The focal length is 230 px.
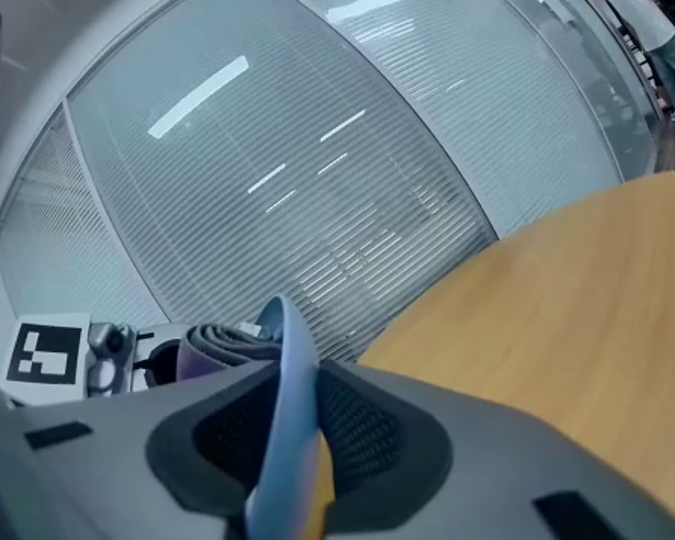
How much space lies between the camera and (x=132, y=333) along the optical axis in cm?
15.4

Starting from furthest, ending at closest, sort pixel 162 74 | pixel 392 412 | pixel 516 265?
pixel 162 74, pixel 516 265, pixel 392 412

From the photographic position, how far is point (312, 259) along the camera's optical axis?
2.265 ft

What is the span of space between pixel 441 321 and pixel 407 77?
78.1 centimetres

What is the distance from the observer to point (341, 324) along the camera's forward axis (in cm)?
72.7

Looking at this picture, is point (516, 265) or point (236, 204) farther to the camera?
point (236, 204)

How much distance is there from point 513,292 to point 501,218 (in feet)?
1.411

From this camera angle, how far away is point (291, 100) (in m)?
0.613

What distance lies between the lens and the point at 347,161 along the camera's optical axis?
65.8 centimetres

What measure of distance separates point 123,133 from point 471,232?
1345 millimetres

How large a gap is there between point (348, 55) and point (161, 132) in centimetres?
72.5

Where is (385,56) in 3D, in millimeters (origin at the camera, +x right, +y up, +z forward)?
(190, 738, 606)

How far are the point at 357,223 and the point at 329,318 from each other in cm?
31.2

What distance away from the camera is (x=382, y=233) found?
0.698 metres

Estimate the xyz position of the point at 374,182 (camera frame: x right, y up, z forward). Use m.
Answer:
(0.118, 0.269, 0.674)

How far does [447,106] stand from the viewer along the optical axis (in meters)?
0.649

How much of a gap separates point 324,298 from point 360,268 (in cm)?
14.7

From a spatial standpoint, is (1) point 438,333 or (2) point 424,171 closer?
(1) point 438,333

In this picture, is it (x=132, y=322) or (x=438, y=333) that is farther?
(x=132, y=322)

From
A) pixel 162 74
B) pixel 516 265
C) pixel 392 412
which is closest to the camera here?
pixel 392 412

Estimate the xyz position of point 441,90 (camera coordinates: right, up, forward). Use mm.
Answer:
(384, 620, 639)

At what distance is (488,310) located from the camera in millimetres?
436

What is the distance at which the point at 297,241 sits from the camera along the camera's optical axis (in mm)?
679
